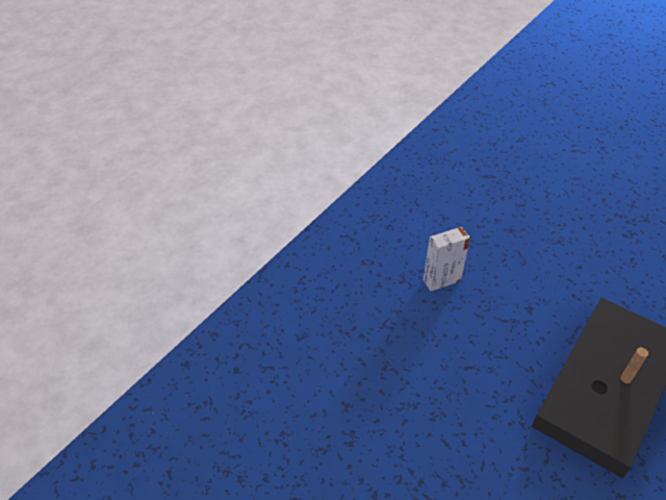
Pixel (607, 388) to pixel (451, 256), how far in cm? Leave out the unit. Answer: 18.2
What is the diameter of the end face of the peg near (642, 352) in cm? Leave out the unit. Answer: 0.9
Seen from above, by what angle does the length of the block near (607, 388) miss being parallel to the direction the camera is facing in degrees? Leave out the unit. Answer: 35
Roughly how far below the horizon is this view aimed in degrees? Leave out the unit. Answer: 48
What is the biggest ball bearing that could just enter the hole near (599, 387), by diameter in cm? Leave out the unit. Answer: 1.4
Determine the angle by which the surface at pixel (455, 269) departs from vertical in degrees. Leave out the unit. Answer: 0
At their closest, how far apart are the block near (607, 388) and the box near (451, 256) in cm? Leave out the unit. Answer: 12.7
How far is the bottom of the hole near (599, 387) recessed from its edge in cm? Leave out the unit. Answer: 0.5
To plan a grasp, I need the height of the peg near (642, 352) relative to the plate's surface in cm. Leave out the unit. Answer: 4.2
